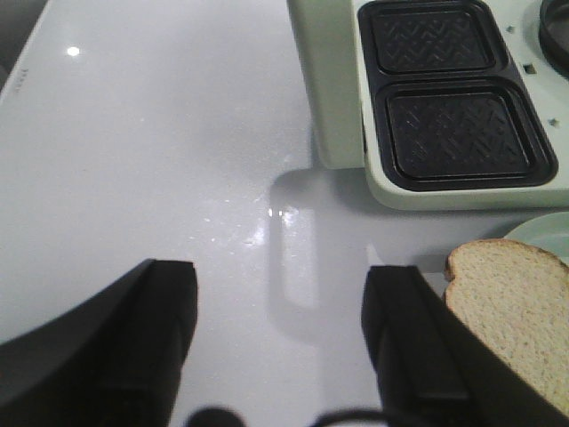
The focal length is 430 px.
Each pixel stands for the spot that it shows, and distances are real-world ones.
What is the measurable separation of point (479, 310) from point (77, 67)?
513mm

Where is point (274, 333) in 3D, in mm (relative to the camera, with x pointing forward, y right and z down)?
(349, -9, 111)

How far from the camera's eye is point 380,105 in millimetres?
396

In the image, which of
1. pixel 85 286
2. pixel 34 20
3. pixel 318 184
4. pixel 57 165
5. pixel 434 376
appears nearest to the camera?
pixel 434 376

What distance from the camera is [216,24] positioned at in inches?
22.47

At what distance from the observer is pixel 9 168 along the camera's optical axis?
457 mm

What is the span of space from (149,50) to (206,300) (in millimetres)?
342

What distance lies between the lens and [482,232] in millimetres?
388

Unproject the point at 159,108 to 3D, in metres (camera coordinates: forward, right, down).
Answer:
(0.494, -0.142, -0.097)

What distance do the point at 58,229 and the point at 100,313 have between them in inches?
14.79

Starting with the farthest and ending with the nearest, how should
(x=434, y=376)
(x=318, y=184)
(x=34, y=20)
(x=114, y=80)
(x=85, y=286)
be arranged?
(x=34, y=20) → (x=114, y=80) → (x=318, y=184) → (x=85, y=286) → (x=434, y=376)

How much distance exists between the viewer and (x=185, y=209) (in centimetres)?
41.7

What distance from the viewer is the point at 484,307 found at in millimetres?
321

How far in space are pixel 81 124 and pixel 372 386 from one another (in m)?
0.397

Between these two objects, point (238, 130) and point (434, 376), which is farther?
point (238, 130)

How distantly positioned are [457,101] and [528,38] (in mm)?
111

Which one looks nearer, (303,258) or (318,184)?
(303,258)

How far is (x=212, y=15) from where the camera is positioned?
582 millimetres

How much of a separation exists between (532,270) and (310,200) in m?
0.190

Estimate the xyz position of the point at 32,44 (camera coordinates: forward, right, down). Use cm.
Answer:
(57.1, -32.8, -19.4)

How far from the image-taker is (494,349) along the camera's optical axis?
305 mm

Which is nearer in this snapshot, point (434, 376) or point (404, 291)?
point (434, 376)

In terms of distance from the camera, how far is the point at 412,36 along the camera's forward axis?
44.5cm
